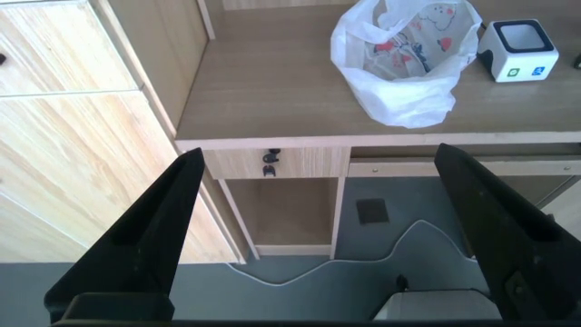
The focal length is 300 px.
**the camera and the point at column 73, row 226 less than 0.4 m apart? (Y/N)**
N

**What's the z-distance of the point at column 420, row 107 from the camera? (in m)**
~0.485 m

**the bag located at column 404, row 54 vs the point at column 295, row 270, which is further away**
The point at column 295, row 270

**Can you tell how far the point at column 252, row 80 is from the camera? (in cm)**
~61.6 cm

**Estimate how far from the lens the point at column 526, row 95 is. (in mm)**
~561 mm

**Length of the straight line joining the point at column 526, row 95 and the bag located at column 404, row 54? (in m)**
~0.237 m

